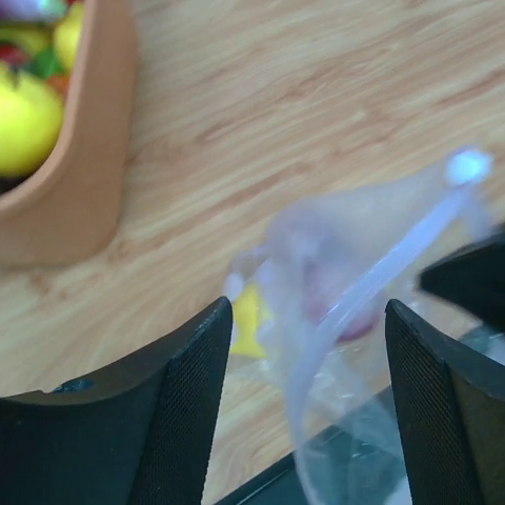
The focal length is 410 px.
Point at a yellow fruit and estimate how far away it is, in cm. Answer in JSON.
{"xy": [16, 110], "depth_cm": 28.5}
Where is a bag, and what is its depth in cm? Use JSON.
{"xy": [310, 291], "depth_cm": 44.3}
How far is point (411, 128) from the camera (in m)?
0.530
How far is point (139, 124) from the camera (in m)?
0.508
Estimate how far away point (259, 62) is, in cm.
55.1
